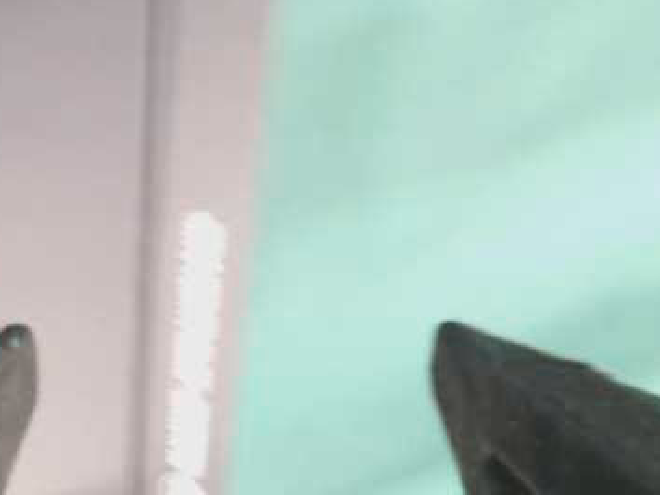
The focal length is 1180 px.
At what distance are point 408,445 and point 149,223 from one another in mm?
192

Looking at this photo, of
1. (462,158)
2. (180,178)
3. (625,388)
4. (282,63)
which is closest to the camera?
(625,388)

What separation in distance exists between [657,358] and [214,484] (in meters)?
0.212

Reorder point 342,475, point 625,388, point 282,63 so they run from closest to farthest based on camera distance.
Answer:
point 625,388
point 282,63
point 342,475

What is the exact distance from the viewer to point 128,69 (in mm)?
205

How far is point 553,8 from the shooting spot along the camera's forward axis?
0.329 metres

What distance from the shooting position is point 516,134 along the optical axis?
1.134 ft

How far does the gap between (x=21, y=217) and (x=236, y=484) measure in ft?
0.589

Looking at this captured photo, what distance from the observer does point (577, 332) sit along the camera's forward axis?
39.5 centimetres

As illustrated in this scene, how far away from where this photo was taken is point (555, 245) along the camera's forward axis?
0.373 metres

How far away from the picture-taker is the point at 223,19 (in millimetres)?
208

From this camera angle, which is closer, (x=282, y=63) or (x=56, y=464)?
(x=56, y=464)

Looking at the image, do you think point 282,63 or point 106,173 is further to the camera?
point 282,63

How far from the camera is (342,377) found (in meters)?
0.365

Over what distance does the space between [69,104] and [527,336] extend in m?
0.220

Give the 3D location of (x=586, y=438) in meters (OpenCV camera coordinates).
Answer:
(0.024, 0.018, 0.113)

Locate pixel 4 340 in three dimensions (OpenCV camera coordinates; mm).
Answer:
(-42, 12, 151)

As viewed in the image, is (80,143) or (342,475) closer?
(80,143)

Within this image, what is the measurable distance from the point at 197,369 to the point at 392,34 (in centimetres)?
11.7

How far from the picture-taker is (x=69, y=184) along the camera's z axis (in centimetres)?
21.1

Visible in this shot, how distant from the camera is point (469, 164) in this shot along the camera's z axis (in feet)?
1.130

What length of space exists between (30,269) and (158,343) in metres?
0.032

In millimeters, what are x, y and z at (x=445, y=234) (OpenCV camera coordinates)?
(34, -4, 354)
